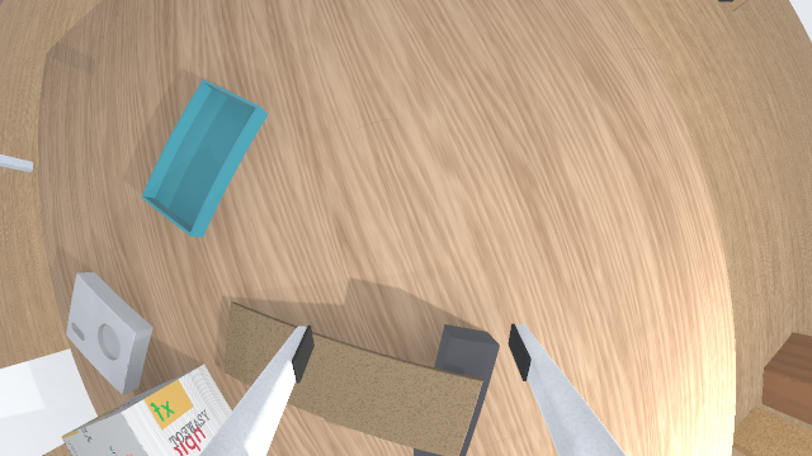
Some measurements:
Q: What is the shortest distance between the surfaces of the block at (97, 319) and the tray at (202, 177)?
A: 0.10m
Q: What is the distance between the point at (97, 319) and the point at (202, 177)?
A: 0.17m
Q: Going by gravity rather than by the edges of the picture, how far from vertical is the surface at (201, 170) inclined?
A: 90 degrees
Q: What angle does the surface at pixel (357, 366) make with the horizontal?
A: 12 degrees
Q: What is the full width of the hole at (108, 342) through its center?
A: 0.03m
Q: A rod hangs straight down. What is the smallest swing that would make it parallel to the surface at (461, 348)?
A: 90 degrees
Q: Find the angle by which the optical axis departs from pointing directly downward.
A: 2 degrees
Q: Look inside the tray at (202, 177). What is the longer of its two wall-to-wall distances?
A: 0.11m
